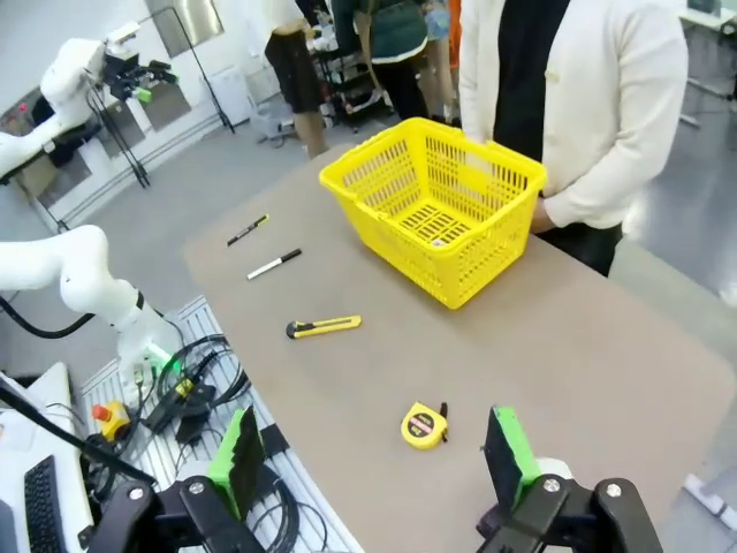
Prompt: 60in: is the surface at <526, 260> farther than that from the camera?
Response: no

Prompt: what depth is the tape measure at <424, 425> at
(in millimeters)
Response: Around 572mm.

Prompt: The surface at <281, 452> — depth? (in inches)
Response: Depth: 30.2in.

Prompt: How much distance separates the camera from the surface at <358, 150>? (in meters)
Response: I'd say 0.792m.

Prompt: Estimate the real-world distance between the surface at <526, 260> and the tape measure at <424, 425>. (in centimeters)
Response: About 37.1cm, straight-line.

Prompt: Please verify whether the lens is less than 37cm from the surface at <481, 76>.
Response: no

